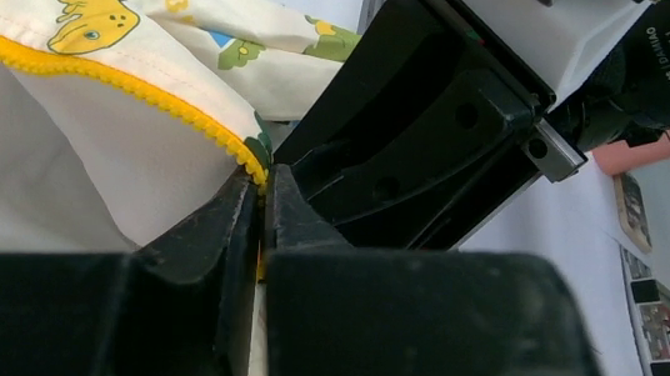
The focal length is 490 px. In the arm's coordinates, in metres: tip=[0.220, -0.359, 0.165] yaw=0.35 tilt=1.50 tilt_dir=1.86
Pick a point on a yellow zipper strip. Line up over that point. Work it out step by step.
Yellow zipper strip: pixel (19, 58)
Where the gripper would land: (98, 283)
Offset right in the picture ≈ -0.072 m
Offset up in the picture ≈ 0.022 m
Picture right, in the arm's axes = (cos(yaw), sin(yaw)) = (cos(0.35), sin(0.35)) = (0.939, 0.343)
Picture up, in the arm's axes = (-sin(yaw), cos(yaw)) = (-0.343, 0.939)
Move = offset right · picture right + offset up · picture up = -0.072 · (0.939, 0.343) + 0.022 · (-0.343, 0.939) = (-0.075, -0.004) m
Goal = tip + move = (0.220, -0.359) + (-0.075, -0.004) = (0.145, -0.363) m
Length of the move = √((-0.075)² + (-0.004)²) = 0.075 m
Lined up to begin with (within 0.02 m)? 0.075 ≥ 0.02, so no
